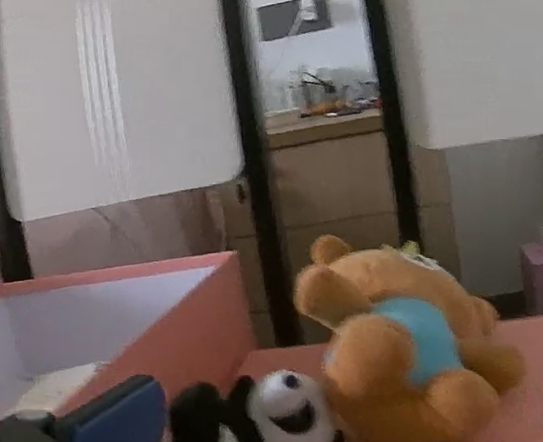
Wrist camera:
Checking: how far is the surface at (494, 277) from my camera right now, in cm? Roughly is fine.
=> 144
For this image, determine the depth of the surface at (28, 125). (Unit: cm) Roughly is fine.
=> 65
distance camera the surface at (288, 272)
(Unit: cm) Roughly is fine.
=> 61
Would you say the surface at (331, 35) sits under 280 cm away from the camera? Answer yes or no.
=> Yes
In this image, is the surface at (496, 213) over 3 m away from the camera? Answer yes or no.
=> No
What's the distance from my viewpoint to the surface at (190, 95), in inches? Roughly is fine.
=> 24
